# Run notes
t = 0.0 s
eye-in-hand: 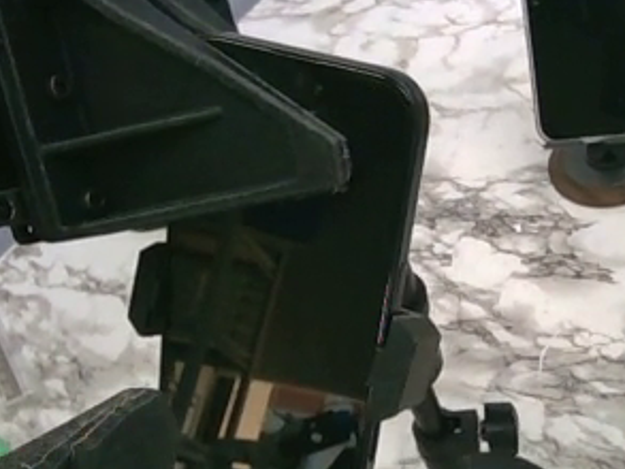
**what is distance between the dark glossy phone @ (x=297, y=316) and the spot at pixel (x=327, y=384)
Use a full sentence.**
The distance from the dark glossy phone @ (x=297, y=316) to the spot at pixel (x=327, y=384) is 20 millimeters.

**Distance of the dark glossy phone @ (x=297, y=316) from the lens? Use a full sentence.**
The dark glossy phone @ (x=297, y=316) appears at a camera distance of 223 millimeters.

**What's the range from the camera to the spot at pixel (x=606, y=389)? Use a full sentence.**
In camera coordinates, the spot at pixel (x=606, y=389) has a depth of 493 millimeters.

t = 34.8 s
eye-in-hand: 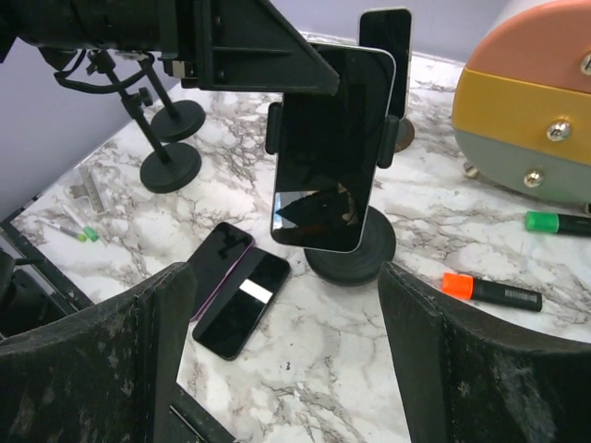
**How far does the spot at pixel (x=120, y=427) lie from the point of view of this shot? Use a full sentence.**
The spot at pixel (x=120, y=427) sits 88 millimeters from the camera.

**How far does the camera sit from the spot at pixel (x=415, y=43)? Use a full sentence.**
The picture puts the spot at pixel (x=415, y=43) at a depth of 719 millimeters.

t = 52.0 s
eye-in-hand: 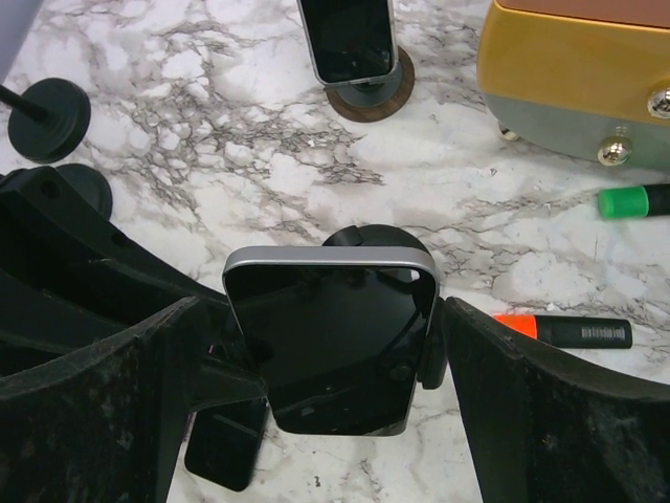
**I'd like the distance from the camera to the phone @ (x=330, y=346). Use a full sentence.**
The depth at the phone @ (x=330, y=346) is 157 millimeters.

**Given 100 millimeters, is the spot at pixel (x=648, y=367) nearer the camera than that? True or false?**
False

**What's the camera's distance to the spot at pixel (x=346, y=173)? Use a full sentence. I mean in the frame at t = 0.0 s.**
The spot at pixel (x=346, y=173) appears at a camera distance of 203 millimeters.

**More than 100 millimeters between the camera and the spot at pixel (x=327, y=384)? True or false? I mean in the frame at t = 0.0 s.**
True

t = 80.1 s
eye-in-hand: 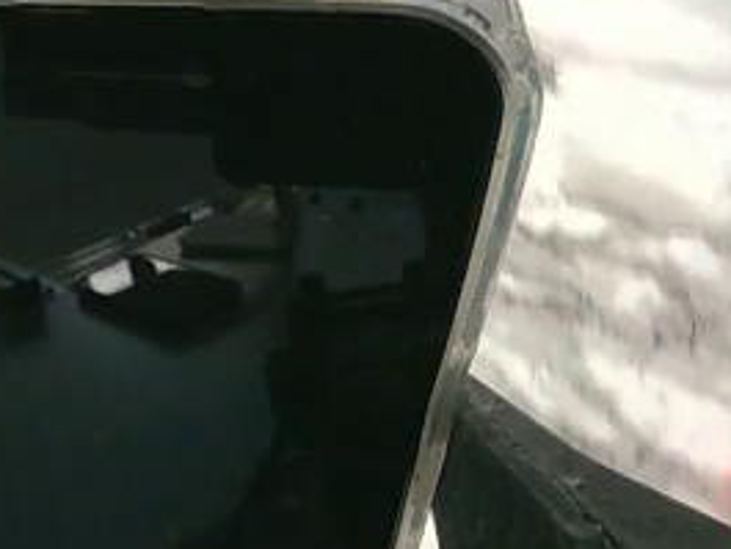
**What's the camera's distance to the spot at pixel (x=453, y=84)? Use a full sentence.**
The spot at pixel (x=453, y=84) is at a depth of 97 millimeters.

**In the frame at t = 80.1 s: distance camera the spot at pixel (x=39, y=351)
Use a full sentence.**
From the lens, the spot at pixel (x=39, y=351) is about 121 millimeters away.

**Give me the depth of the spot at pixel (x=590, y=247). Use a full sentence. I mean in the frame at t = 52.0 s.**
Looking through the camera, the spot at pixel (x=590, y=247) is about 356 millimeters away.

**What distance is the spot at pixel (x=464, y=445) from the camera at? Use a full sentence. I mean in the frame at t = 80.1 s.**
The estimated depth of the spot at pixel (x=464, y=445) from the camera is 128 millimeters.

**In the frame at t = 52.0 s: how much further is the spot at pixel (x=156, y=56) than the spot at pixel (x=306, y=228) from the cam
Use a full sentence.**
The depth of the spot at pixel (x=156, y=56) minus the depth of the spot at pixel (x=306, y=228) comes out to 88 millimeters.

